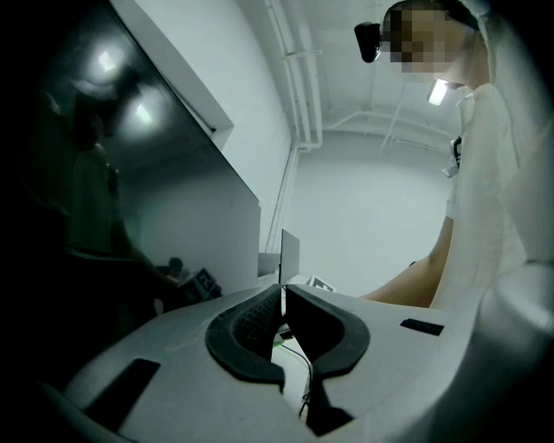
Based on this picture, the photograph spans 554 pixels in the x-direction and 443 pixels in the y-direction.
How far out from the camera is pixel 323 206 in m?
1.890

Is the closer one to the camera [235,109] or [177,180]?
[177,180]

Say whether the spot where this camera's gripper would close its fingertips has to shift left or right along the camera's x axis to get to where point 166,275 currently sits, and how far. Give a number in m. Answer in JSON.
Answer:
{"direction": "left", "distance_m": 0.109}

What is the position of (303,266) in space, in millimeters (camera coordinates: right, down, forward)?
(337, 646, 1756)

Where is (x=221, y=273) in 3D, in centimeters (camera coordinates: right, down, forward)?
(-8.8, 8.1, 18.0)

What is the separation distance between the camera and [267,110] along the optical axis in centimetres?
109.0

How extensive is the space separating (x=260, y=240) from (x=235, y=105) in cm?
123.4

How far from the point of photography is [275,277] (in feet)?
4.681

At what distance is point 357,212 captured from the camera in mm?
1745

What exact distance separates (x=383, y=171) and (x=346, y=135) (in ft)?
3.259

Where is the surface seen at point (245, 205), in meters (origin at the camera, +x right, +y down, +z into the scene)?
(-0.074, -0.032, 0.278)

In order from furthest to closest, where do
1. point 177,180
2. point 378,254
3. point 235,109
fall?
point 378,254 > point 235,109 > point 177,180

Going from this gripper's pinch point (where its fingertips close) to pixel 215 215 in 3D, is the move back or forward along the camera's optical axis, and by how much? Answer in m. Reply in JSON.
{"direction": "forward", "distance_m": 0.064}

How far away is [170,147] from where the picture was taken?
0.093 m

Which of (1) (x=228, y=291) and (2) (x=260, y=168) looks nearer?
(1) (x=228, y=291)

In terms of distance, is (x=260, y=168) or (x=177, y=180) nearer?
(x=177, y=180)

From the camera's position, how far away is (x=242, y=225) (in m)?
0.267

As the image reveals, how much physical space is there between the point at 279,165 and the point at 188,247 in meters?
1.646

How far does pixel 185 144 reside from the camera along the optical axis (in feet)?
0.362

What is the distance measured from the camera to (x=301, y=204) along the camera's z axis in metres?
1.981

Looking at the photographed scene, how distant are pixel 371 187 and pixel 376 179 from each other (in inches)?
7.02

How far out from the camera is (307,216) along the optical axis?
6.269 feet

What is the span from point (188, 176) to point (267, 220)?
1372mm

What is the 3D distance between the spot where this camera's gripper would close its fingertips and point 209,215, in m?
0.125

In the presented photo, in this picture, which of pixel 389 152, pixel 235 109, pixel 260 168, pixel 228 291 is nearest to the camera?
pixel 228 291

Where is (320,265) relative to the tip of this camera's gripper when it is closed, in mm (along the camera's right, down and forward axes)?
(562, 571, 1594)

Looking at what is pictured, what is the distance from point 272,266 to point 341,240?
3.328ft
